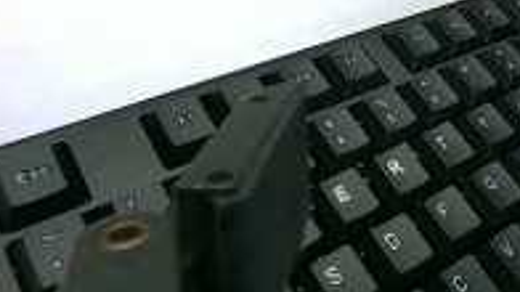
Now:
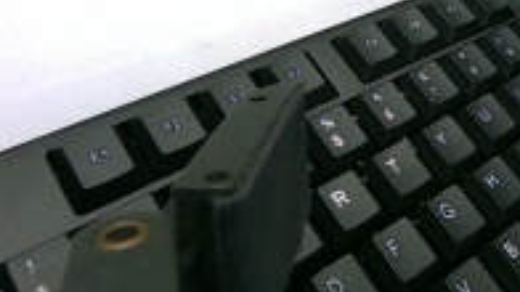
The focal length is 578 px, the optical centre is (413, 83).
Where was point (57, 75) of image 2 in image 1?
[139, 61]
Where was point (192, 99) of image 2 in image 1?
[262, 79]
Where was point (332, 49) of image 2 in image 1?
[383, 43]
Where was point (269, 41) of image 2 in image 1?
[322, 39]
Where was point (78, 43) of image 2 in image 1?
[156, 35]
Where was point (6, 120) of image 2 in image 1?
[97, 96]
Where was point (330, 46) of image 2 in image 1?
[380, 40]
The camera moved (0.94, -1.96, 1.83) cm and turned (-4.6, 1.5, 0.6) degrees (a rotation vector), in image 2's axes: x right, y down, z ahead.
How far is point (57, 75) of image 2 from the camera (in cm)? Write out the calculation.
Match in image 1: (139, 61)
Lens distortion: small
Without the rotation = (139, 61) rotated by (4.6, -1.5, -0.6) degrees = (118, 17)
Shift in x = 118 − 57 = 61 px
Pixels from centre = 118 − 413 = -295 px
Depth = (focal length × move right − pixels from centre × move ahead) / shift = (578 × 0.94 − (-295) × 1.83) / 61 = (543.32 − (-539.85)) / 61 = 1083.17 / 61 = 17.8 cm
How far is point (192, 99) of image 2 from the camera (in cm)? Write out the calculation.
Match in image 1: (262, 79)
Lens distortion: small
Without the rotation = (262, 79) rotated by (4.6, -1.5, -0.6) degrees = (245, 34)
Shift in y = 34 − 99 = -65 px
Pixels from centre = 34 − 83 = -49 px
Depth = (focal length × move down − pixels from centre × move ahead) / shift = (578 × (-1.96) − (-49) × 1.83) / (-65) = (-1132.88 − (-89.67)) / (-65) = -1043.21 / (-65) = 16.0 cm
